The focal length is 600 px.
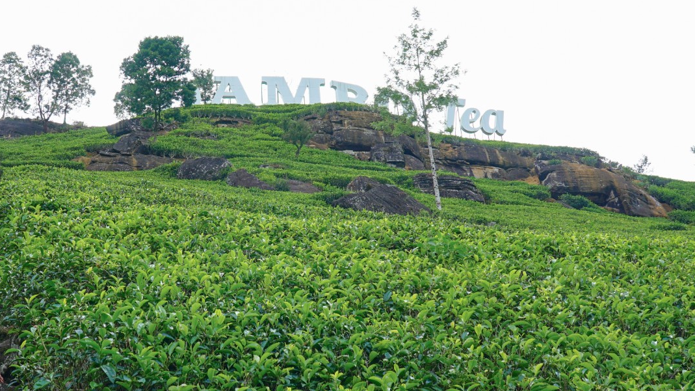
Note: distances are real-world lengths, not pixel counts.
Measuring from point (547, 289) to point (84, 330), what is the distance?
7918mm

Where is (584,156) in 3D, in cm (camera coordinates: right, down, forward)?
(2971, -494, 8267)

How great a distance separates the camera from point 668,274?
13.3 meters

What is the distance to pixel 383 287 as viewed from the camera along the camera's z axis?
10.3m

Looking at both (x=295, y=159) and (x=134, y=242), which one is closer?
(x=134, y=242)

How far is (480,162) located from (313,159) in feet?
76.2

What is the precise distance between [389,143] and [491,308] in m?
66.2

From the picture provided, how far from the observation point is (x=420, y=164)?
2902 inches

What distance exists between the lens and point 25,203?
15.3m

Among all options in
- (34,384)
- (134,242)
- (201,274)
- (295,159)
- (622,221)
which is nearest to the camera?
(34,384)

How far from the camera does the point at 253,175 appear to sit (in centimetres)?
4219

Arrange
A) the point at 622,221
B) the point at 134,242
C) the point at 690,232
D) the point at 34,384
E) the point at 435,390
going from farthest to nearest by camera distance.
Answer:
the point at 622,221 → the point at 690,232 → the point at 134,242 → the point at 435,390 → the point at 34,384

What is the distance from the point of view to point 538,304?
396 inches

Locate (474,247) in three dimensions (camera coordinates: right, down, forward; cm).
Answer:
(294, 126, 1502)

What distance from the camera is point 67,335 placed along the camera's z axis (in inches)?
265

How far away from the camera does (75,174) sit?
30.0 meters

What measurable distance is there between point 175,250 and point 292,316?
169 inches

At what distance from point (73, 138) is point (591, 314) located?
223 feet

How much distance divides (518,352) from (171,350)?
4552 millimetres

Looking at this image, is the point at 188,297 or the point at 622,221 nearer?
the point at 188,297

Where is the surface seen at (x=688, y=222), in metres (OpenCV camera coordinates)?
(28.12, 2.31, 55.27)

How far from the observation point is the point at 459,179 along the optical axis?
57732 millimetres

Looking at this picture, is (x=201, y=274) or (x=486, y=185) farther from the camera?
(x=486, y=185)
